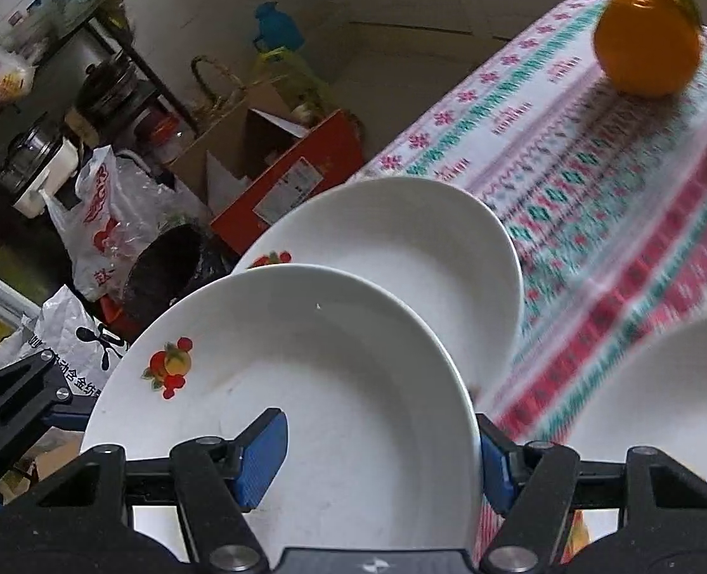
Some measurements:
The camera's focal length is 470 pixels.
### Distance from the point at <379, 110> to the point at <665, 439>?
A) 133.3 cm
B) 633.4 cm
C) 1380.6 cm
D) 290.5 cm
A

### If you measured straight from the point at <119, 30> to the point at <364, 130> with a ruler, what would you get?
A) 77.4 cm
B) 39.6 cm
A

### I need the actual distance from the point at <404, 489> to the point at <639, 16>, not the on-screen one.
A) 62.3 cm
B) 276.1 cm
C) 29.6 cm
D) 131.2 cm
C

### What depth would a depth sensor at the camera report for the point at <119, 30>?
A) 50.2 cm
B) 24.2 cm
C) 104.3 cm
C

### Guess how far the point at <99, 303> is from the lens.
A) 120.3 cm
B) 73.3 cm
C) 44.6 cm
A

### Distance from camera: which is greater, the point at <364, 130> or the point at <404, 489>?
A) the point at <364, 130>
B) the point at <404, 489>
A

